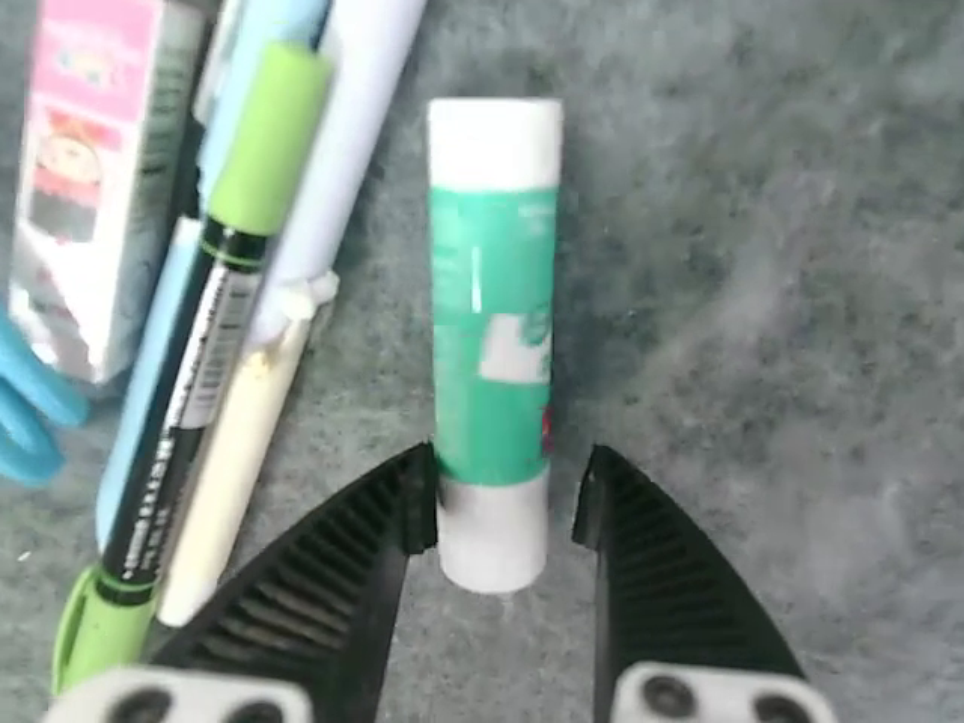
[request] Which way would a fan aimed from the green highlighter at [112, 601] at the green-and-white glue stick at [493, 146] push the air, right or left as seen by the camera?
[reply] Right
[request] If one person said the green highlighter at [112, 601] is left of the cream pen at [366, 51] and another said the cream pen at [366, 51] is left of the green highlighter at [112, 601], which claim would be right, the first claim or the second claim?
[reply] The first claim
